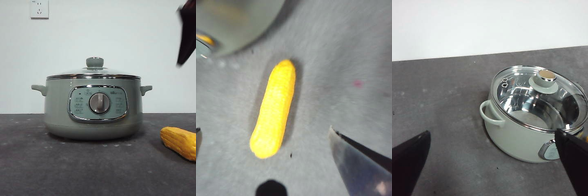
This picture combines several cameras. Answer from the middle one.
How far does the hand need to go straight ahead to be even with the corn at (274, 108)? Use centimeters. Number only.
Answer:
10.4
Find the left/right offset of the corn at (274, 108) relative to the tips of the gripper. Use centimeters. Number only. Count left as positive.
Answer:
-0.7
